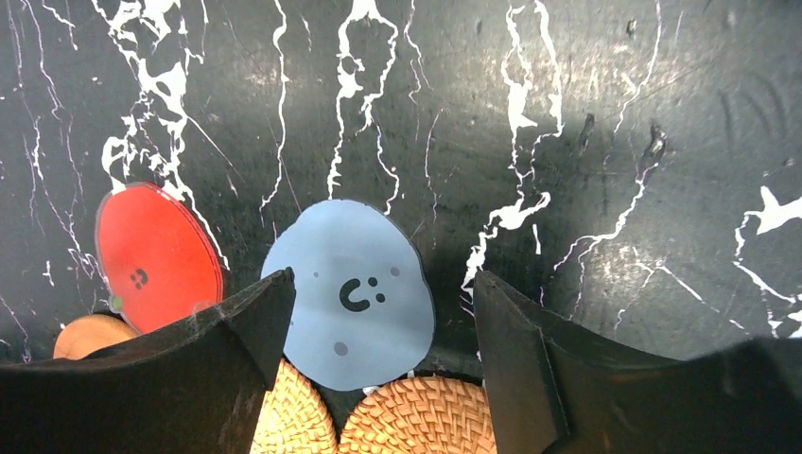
Query: Which direction, left or right, aligns the end effector with the blue-grey coaster near (360, 335)?
Result: Left.
Query: How far forward of the tool tip is the red coaster near (157, 254), along the tool axis in m?
Result: Around 0.044 m.
Query: how far left or right do the fingers have to go to be in line with the red coaster near (157, 254)
[m]
Result: 0.117 m to the left.
Query: The orange coaster near (95, 331) closer than 0.11 m to the fingertips? True or false?
Result: False.
